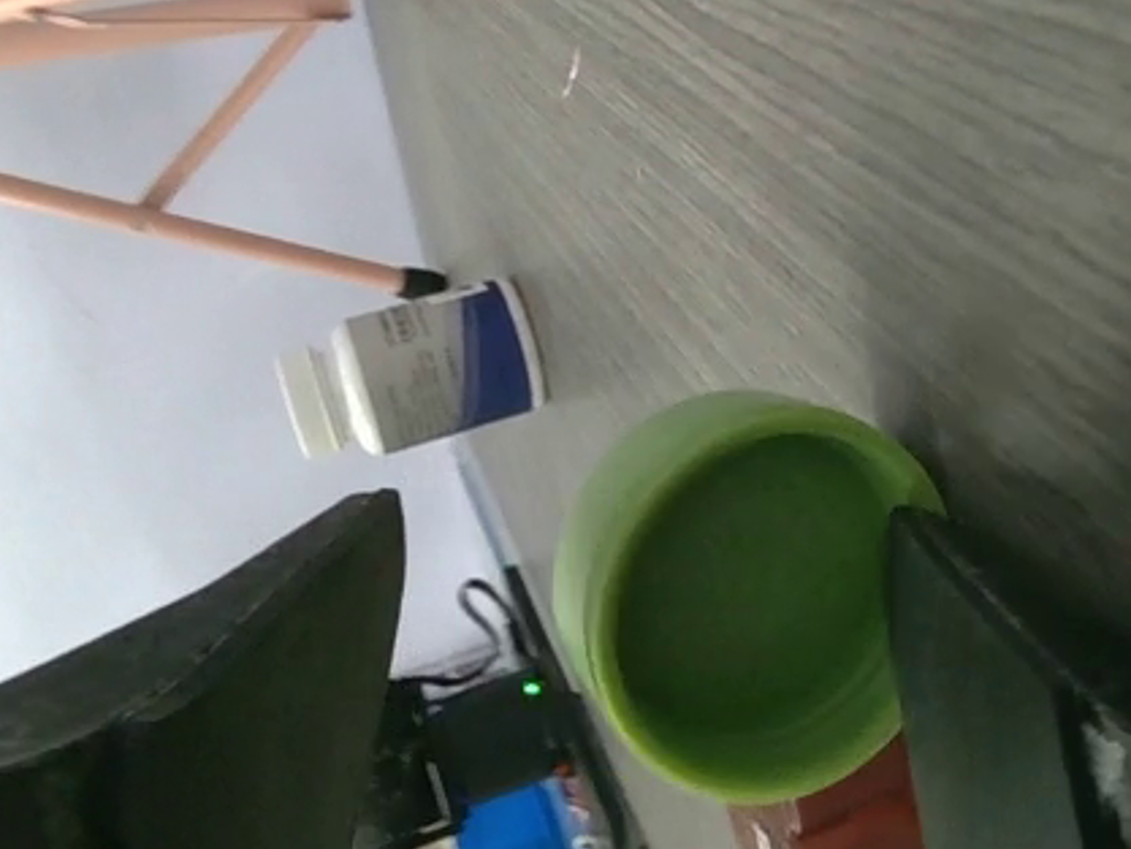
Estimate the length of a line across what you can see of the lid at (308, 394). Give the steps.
Real size ≈ 3.7 cm
Edges: (295, 350), (327, 454)
Size in the image = sqrt((327 - 295)^2 + (454 - 350)^2) = 109 px
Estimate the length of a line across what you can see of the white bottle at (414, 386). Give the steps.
Real size ≈ 4.7 cm
Edges: (391, 307), (429, 437)
Size in the image = sqrt((429 - 391)^2 + (437 - 307)^2) = 135 px
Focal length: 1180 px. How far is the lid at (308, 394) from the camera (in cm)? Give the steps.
Depth = focal length * real size / size in the image = 1180 * 3.7 / 109 = 40.1 cm
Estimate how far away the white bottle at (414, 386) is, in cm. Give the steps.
Depth = focal length * real size / size in the image = 1180 * 4.7 / 135 = 41.1 cm
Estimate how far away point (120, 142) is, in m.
0.707
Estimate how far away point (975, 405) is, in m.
0.134
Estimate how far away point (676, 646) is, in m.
0.148
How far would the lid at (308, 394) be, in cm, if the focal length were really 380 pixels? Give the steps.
Depth = focal length * real size / size in the image = 380 * 3.7 / 109 = 12.9 cm
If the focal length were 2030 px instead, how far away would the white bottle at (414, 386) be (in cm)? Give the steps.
Depth = focal length * real size / size in the image = 2030 * 4.7 / 135 = 70.7 cm
